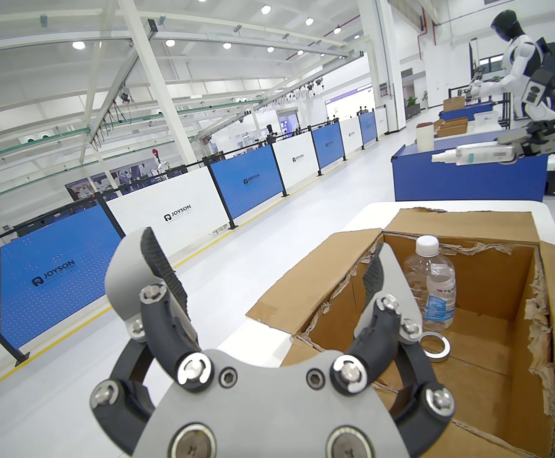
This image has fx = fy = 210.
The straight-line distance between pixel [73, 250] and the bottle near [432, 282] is 3.0 metres.
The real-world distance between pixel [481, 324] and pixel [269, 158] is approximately 3.6 metres.
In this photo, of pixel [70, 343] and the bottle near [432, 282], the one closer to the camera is the bottle near [432, 282].
